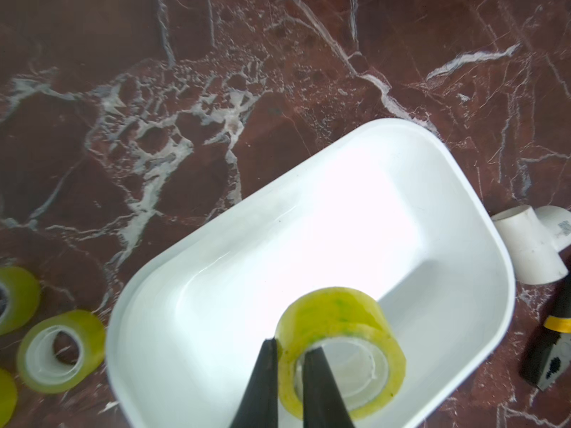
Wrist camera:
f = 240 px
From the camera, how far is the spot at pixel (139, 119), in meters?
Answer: 0.206
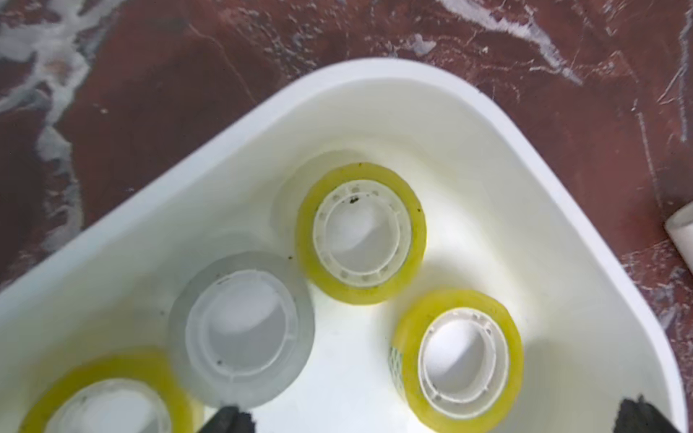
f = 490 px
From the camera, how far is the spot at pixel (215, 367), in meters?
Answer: 0.177
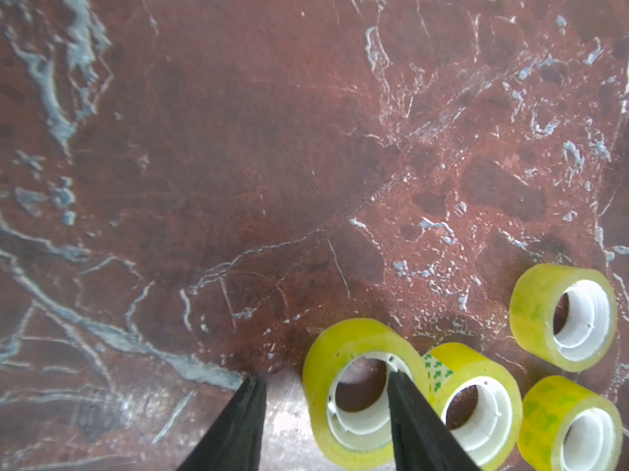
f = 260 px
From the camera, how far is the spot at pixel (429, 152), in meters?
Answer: 0.117
